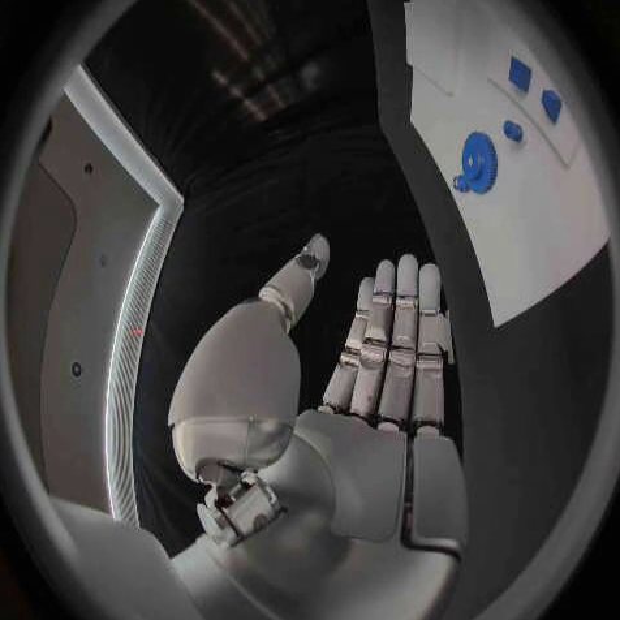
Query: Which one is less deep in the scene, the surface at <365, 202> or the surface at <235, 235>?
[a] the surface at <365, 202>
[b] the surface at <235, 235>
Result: [a] the surface at <365, 202>
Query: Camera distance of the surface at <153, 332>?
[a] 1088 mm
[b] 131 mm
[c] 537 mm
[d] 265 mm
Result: [a] 1088 mm
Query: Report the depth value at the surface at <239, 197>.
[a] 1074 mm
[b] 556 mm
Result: [a] 1074 mm
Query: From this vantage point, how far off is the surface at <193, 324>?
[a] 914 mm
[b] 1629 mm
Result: [a] 914 mm
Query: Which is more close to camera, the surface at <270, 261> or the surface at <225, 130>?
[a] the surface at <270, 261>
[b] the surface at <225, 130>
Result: [a] the surface at <270, 261>
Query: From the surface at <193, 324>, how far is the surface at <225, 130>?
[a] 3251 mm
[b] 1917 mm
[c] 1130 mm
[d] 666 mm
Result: [c] 1130 mm
